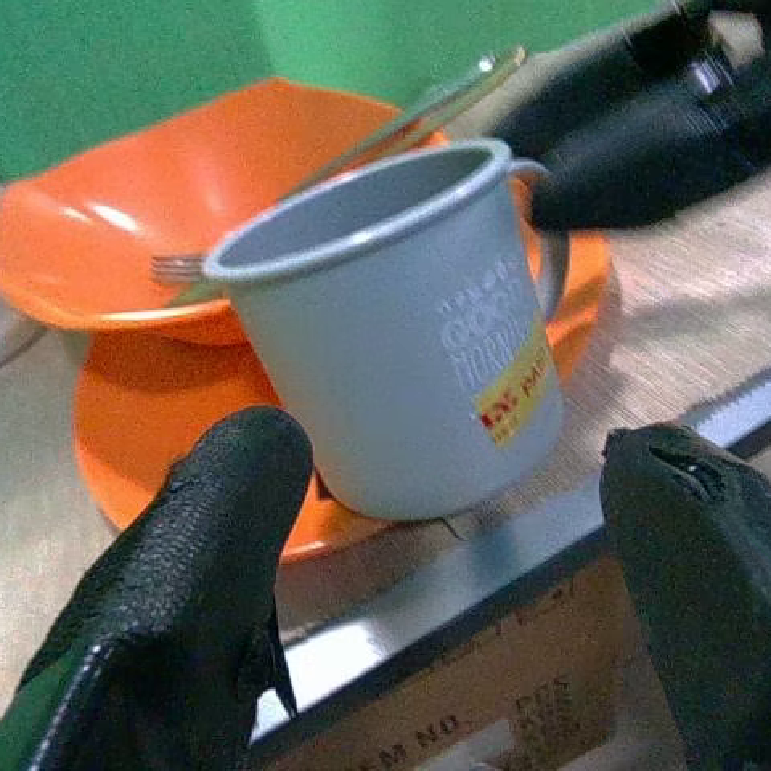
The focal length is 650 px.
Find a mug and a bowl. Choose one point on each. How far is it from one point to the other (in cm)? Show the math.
Mug: pixel (383, 293), depth ≈ 13.3 cm
Bowl: pixel (79, 228), depth ≈ 28.7 cm
Difference across the image ≈ 14.7 cm
Depth difference = 28.7 - 13.3 = 15.4 cm
Straight-line distance = √(difference across the image² + depth difference²) = √(14.7² + 15.4²) = 21.3 cm
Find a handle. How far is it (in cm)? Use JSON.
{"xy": [522, 167], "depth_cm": 15.4}
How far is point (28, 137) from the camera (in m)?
0.35
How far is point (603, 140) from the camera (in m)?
0.14
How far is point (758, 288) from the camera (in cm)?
24.1
